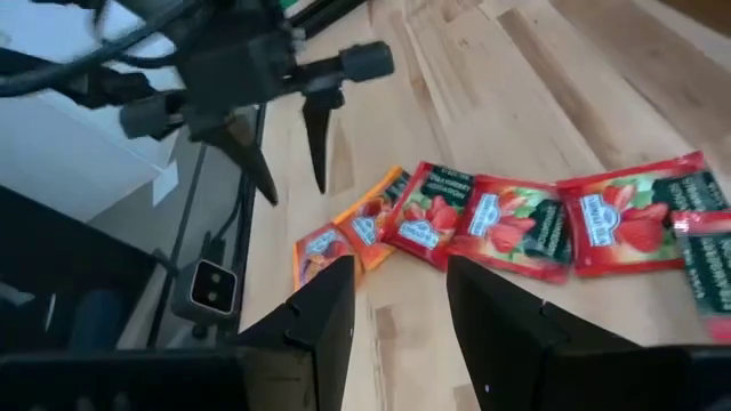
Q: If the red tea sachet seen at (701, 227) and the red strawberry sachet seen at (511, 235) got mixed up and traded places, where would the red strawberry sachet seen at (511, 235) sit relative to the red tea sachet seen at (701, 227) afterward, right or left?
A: right
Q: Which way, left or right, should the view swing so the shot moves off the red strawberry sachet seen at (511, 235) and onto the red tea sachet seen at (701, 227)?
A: right
